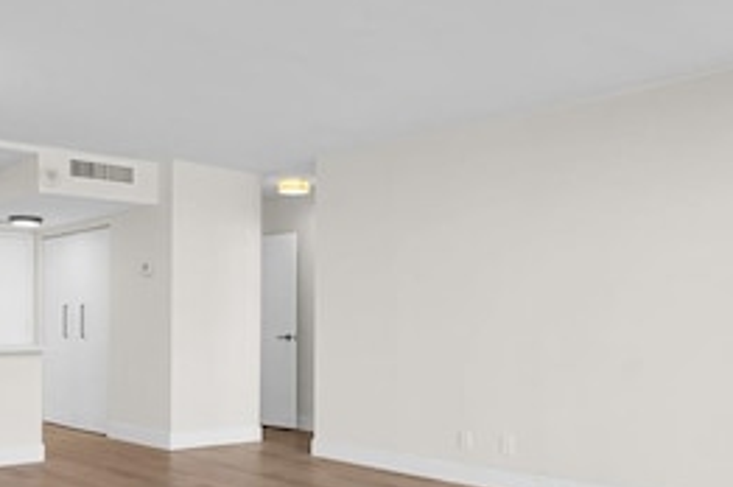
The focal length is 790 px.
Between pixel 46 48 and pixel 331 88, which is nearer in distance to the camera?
pixel 46 48

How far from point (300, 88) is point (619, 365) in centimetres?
273

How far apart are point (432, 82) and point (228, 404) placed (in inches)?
156

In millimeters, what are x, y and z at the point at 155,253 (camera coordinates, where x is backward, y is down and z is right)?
(-7420, 105, -2048)

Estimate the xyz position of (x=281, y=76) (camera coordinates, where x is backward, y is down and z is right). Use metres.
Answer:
(-4.92, -0.99, -0.55)

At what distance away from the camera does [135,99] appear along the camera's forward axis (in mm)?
5345

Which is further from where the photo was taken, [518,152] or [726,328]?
[518,152]

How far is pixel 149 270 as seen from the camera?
24.5 feet

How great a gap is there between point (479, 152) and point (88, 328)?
4.83 meters

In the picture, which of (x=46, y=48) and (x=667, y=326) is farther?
(x=667, y=326)

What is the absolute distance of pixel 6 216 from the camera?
7.88m

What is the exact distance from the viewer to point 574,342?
5563 mm

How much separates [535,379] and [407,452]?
51.3 inches

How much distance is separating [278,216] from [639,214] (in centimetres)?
496

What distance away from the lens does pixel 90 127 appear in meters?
6.07

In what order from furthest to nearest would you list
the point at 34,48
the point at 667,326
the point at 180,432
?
the point at 180,432, the point at 667,326, the point at 34,48

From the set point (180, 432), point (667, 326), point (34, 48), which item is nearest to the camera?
point (34, 48)

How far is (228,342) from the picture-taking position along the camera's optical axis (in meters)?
7.64

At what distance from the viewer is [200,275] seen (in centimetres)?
746

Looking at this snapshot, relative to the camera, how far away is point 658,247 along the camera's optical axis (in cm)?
527

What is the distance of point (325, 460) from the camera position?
679 centimetres

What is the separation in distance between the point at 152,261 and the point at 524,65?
161 inches

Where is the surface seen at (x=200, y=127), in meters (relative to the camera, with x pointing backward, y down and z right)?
(-6.14, -0.88, -1.32)
